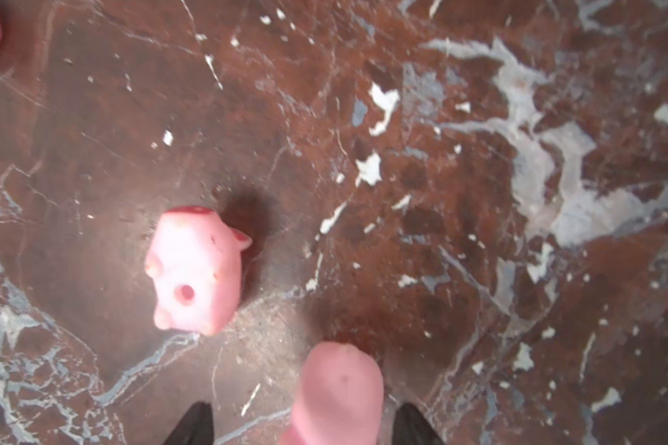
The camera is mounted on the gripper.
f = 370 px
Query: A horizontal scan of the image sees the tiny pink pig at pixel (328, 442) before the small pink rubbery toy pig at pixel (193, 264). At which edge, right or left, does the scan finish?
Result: left
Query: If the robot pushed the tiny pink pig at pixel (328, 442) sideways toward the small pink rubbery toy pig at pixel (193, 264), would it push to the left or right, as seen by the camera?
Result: left
